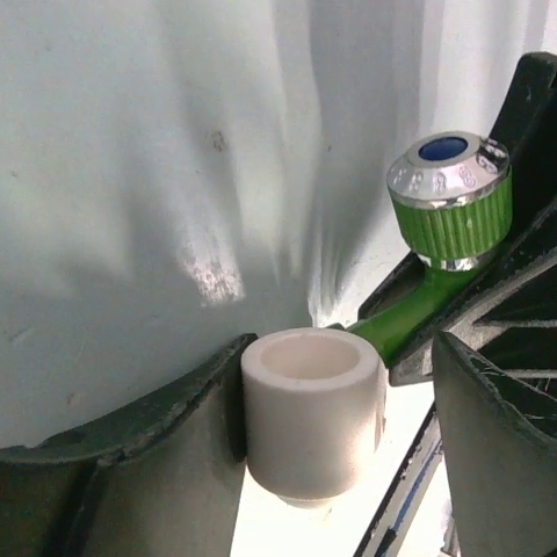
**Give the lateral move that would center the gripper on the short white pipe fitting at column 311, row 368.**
0.7 cm left, more or less.

